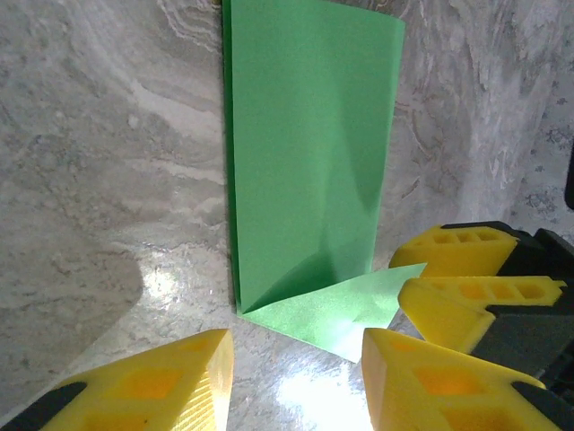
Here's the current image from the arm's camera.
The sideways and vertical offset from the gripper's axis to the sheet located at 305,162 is 3 millimeters to the right and 33 millimeters up.
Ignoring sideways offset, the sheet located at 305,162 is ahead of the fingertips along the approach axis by 58 millimeters.
